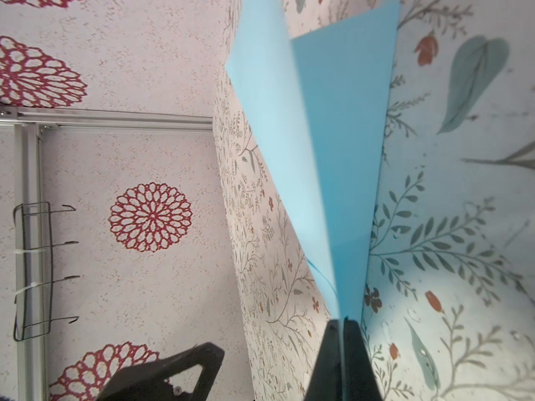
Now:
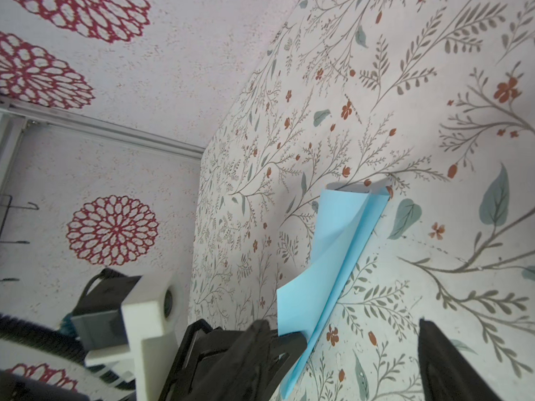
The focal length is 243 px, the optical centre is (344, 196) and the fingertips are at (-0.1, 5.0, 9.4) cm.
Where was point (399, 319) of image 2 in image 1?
[481, 269]
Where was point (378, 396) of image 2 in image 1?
[456, 386]
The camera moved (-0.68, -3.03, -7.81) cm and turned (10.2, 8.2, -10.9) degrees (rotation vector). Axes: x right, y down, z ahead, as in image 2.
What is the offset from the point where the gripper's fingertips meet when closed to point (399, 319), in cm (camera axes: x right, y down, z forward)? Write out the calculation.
Match in image 1: (481, 269)
Lens distortion: small
Corrected for the turn = (481, 269) rotated by (-10.2, -8.2, 10.9) degrees = (427, 335)
Parallax in x = 427 − 399 = 28 px
Pixels from centre = 427 − 344 = 83 px
Depth = (focal length × move right − pixels from centre × move ahead) / parallax = (243 × (-0.68) − 83 × (-7.81)) / 28 = (-165.24 − (-648.23)) / 28 = 482.99 / 28 = 17.2 cm
Right of the camera ≈ 3.9 cm
Down from the camera ≈ 8.2 cm
Offset = (right, down, depth) − fingertips = (3.9, 8.2, 17.2) − (-0.1, 5.0, 9.4) = (4.0, 3.2, 7.8) cm
Is that point where the fingertips would close? no
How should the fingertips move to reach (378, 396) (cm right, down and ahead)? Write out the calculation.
Match in image 1: (456, 386)
Lens distortion: small
Corrected for the turn = (456, 386) rotated by (-10.2, -8.2, 10.9) degrees = (386, 474)
Parallax in y = 474 − 396 = 78 px
Pixels from centre = 474 − 196 = 278 px
Depth = (focal length × move down − pixels from centre × move ahead) / parallax = (243 × (-3.03) − 278 × (-7.81)) / 78 = (-736.29 − (-2171.18)) / 78 = 1434.89 / 78 = 18.4 cm
Right of the camera ≈ 2.6 cm
Down from the camera ≈ 14.2 cm
Offset = (right, down, depth) − fingertips = (2.6, 14.2, 18.4) − (-0.1, 5.0, 9.4) = (2.7, 9.2, 9.0) cm
Is that point where the fingertips would close? no
